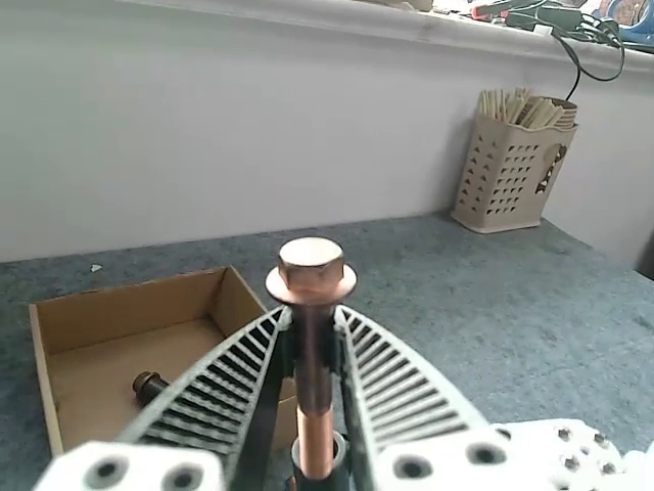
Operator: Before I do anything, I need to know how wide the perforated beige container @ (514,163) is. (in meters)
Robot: Approximately 0.14m
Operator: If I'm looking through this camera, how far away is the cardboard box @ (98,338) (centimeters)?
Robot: Approximately 36cm
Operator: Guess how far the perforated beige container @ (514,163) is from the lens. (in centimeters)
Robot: Approximately 62cm
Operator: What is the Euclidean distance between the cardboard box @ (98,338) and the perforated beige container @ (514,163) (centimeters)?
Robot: Approximately 53cm
